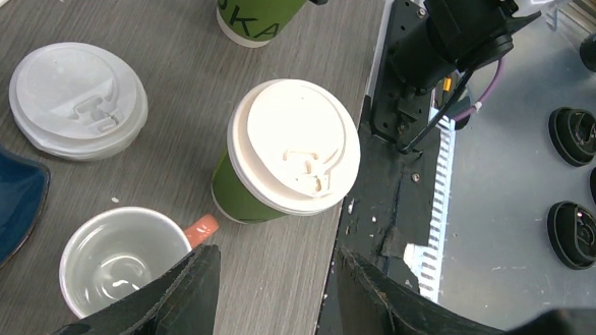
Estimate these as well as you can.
find the forward offset of the round white plastic sip lid at (77, 100) from the fingertips along the tool axis
Answer: about 15.7 cm
Would the gripper still be short of the green cup at (254, 9) after advancing 10 cm in the direction it points? (Y/N)
Answer: Y
distance left right from fingers to the round white plastic sip lid at (77, 100)?
Answer: left by 14.3 cm
Left or right: where is the green cup at (254, 9) relative to the jaws?
Answer: left
